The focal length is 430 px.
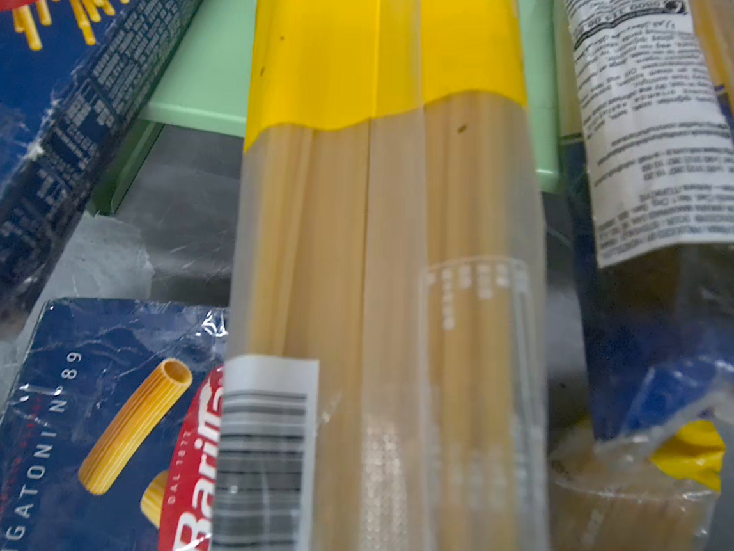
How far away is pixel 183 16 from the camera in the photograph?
18.7 centimetres

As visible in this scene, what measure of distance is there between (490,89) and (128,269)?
277 millimetres

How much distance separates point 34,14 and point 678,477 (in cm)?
29.2

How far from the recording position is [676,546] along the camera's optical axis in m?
0.179

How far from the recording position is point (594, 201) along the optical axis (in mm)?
136

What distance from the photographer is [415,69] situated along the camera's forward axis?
0.310 ft

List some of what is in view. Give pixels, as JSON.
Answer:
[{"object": "yellow-banded spaghetti bag", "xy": [384, 210]}]

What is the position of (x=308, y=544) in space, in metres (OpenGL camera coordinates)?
(-0.009, -0.037, -0.062)

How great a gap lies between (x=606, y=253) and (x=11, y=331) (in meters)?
0.182

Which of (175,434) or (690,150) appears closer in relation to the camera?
(690,150)

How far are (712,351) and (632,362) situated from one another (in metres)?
0.016

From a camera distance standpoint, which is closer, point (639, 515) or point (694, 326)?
point (694, 326)

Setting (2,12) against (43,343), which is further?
(43,343)

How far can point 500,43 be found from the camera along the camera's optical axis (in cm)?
9.5

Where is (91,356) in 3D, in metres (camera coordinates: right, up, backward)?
(-0.132, -0.036, -0.199)

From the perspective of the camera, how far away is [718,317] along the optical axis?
105 mm

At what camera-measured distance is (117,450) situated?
18.3cm

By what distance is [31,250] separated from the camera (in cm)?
13.2
